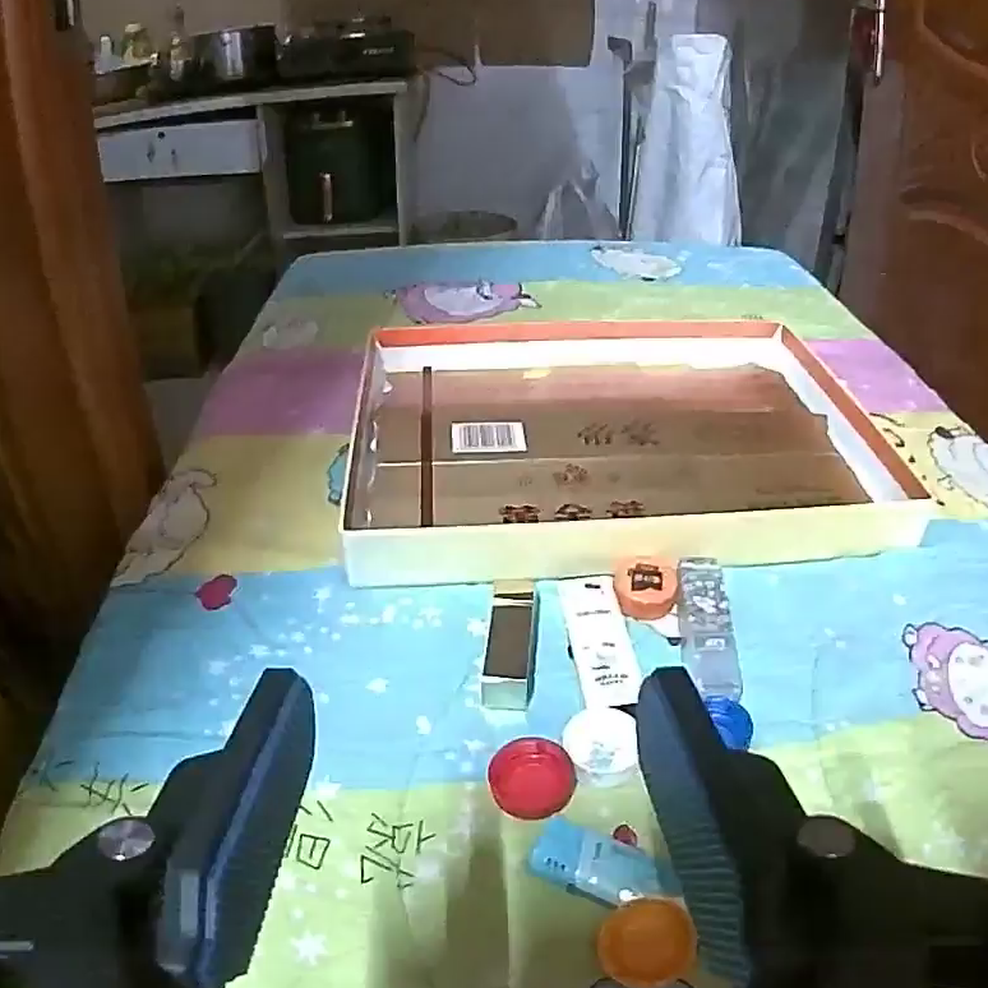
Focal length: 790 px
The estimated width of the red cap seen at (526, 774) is 3.1cm.
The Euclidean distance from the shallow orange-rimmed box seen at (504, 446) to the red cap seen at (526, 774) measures 22.1cm.
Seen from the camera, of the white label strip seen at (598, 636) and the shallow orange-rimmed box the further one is the shallow orange-rimmed box.
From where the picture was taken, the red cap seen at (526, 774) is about 26.4cm away.
